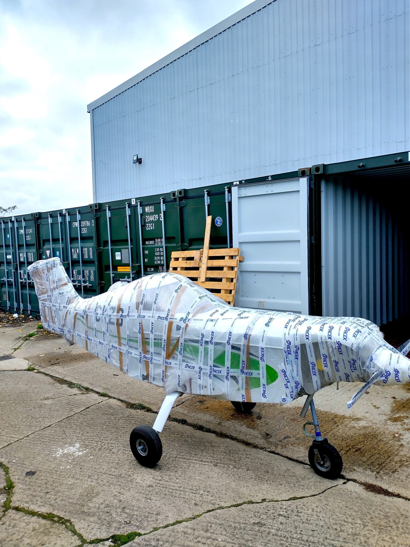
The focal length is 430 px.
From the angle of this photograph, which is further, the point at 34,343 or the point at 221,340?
the point at 34,343

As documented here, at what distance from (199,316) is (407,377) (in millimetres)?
1555

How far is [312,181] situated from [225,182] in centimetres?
550

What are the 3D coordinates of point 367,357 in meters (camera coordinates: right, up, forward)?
(0.96, -0.50, 2.55)

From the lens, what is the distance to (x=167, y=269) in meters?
7.22

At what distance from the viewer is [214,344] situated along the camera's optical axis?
3.18 metres

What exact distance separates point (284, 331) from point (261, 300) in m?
3.09

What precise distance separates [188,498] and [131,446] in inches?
28.3

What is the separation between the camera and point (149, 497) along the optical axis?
2.97 m

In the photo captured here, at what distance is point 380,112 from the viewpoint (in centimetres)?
790

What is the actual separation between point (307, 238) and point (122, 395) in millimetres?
2990

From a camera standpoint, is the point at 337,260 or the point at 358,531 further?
the point at 337,260

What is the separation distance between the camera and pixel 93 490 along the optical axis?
3076mm

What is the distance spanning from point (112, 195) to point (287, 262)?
32.4 ft

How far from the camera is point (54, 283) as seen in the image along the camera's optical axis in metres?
4.97

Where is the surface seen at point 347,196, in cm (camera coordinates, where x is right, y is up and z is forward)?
(202, 110, 609)

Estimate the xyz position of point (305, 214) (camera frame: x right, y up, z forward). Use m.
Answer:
(1.28, 0.76, 5.46)

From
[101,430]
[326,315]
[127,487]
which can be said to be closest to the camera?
[127,487]

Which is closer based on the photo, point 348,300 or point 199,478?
point 199,478

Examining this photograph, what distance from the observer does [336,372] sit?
107 inches

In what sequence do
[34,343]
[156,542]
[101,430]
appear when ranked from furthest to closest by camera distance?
[34,343]
[101,430]
[156,542]

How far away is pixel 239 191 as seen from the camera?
6102 millimetres

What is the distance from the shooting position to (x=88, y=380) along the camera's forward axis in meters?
5.69
